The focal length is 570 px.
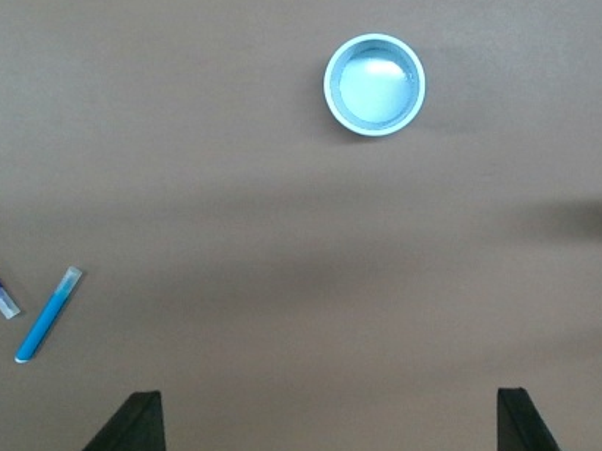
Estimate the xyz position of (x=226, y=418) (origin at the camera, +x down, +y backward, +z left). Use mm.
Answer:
(226, -696, 86)

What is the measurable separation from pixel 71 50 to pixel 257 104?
21.1cm

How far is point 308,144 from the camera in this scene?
61.2cm

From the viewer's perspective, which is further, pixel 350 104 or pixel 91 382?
pixel 91 382

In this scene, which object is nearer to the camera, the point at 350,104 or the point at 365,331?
the point at 350,104

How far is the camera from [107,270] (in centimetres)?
67.9

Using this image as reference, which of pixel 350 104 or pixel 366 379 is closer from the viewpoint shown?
pixel 350 104

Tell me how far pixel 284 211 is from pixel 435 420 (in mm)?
298

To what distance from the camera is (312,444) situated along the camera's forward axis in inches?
26.98

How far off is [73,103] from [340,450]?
49.8 centimetres

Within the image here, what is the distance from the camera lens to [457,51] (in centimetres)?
56.7

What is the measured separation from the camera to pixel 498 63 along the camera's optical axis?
56.2cm

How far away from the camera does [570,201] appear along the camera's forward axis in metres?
0.578

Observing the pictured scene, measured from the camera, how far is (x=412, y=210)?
1.997 feet

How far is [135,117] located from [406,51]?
31.4cm

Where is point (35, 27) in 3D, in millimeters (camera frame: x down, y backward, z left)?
(-216, -634, 285)

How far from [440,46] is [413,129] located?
9.1 cm

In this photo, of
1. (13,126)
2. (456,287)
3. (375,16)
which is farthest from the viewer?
(13,126)

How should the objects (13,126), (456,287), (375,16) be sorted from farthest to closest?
(13,126) > (456,287) > (375,16)

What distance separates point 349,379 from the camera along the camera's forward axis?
0.661 metres

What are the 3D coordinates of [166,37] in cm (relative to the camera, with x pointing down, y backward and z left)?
(-20.2, -61.4, 14.2)

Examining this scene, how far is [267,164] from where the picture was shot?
62.4 cm

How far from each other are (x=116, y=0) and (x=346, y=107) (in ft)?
0.891
